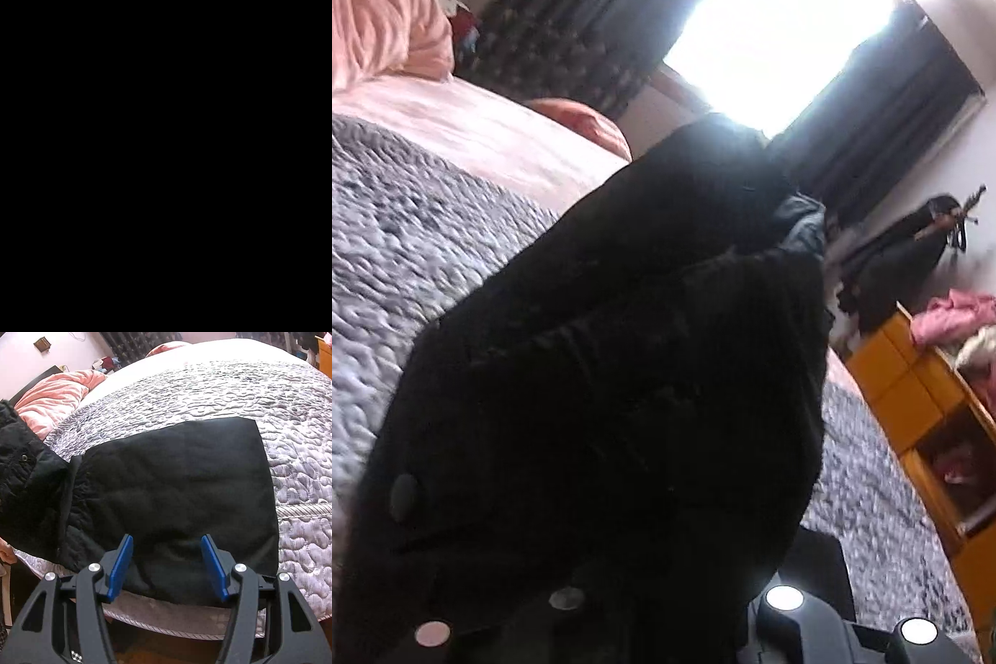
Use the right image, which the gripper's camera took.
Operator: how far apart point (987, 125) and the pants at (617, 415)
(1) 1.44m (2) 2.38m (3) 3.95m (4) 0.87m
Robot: 3
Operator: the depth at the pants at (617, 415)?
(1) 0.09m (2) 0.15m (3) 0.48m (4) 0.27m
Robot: 1
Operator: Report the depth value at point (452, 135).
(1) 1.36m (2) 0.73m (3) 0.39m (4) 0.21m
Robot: 2
